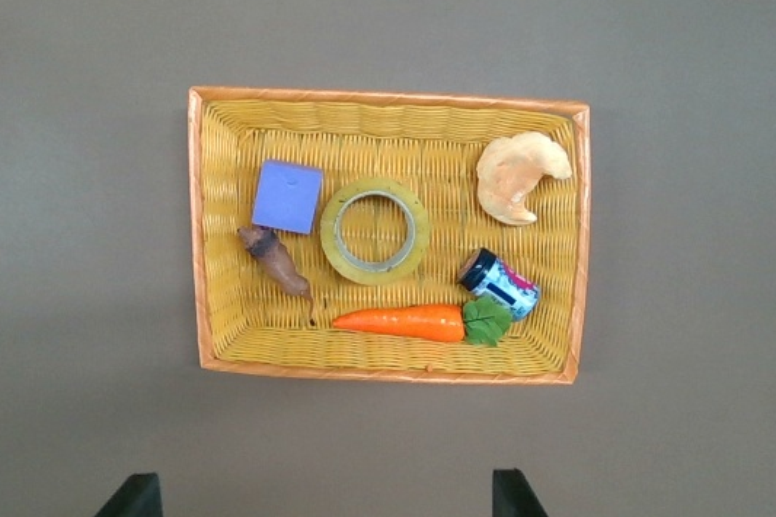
Check whether the tape near (331, 233) sits less than 75 cm away from the jaw tips. Yes or no?
Answer:
yes
